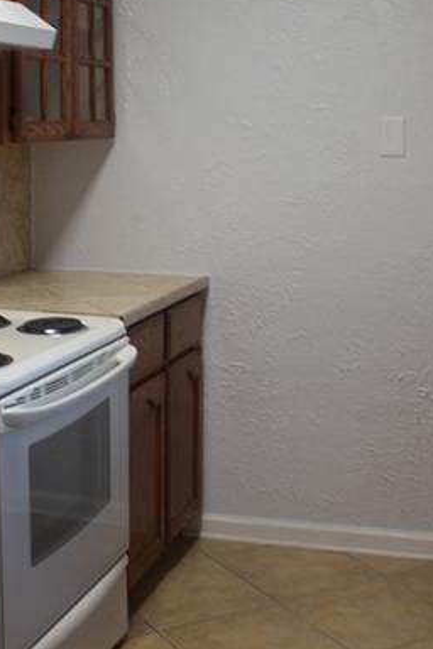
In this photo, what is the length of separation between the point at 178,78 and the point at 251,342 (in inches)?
34.3

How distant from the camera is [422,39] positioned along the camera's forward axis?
3236mm

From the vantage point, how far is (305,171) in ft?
11.1

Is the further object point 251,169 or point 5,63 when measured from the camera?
point 251,169

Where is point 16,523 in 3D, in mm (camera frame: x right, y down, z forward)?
(-404, 400, 2228)

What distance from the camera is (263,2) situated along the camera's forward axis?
333 cm

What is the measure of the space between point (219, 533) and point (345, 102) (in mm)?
1456

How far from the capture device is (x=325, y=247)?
3409 millimetres

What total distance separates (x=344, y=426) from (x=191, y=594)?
2.35 feet

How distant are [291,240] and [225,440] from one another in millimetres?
694

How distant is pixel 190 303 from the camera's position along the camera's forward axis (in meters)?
3.40

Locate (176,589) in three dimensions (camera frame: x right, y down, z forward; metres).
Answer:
(-0.12, 0.77, 3.25)

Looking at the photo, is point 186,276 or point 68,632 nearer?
point 68,632

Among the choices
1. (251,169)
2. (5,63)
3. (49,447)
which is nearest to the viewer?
(49,447)

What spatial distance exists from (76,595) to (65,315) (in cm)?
71

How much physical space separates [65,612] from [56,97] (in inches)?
56.9

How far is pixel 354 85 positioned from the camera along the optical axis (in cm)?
330

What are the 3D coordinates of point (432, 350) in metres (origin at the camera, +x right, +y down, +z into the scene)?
(0.66, 0.08, 3.38)

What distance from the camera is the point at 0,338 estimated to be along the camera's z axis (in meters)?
2.52

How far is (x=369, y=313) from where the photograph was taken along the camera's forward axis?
342cm

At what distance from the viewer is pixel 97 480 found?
264 centimetres

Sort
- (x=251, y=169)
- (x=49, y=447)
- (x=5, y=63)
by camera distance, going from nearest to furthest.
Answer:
(x=49, y=447), (x=5, y=63), (x=251, y=169)

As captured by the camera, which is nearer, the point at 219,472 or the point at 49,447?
the point at 49,447
